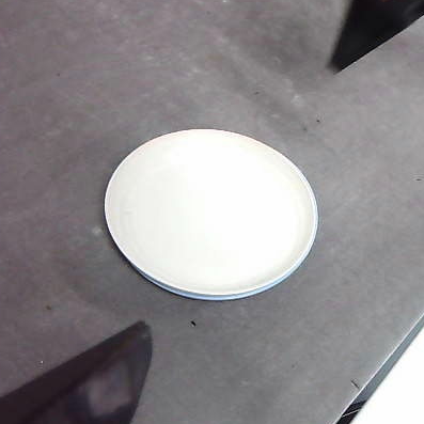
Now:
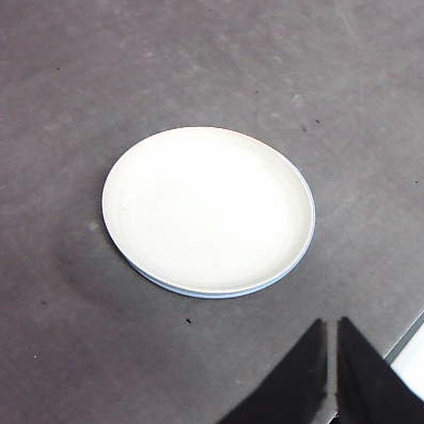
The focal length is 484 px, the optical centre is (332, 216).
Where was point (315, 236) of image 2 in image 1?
[318, 236]
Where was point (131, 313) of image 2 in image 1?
[136, 316]
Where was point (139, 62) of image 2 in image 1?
[139, 66]
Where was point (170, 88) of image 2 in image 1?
[170, 91]
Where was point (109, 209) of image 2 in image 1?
[112, 214]
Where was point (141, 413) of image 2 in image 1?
[148, 416]
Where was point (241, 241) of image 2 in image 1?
[244, 243]
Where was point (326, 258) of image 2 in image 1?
[329, 258]
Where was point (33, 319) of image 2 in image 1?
[39, 325]
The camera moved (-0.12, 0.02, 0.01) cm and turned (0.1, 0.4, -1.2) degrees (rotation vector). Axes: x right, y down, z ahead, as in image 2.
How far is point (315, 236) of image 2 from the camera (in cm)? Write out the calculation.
Same point in image 1: (318, 236)
Lens distortion: small
Without the rotation = (318, 236) rotated by (-0.1, -0.4, 1.2) degrees = (314, 237)
Disparity in x = 314 - 315 = -1 px, too small to triangulate
Estimated depth ≈ 52.7 cm
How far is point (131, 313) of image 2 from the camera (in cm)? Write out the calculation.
Same point in image 1: (136, 316)
Lens distortion: small
Without the rotation = (136, 316) rotated by (-0.1, -0.4, 1.2) degrees = (130, 313)
Disparity in x = 130 - 131 = -1 px, too small to triangulate
Estimated depth ≈ 43.9 cm
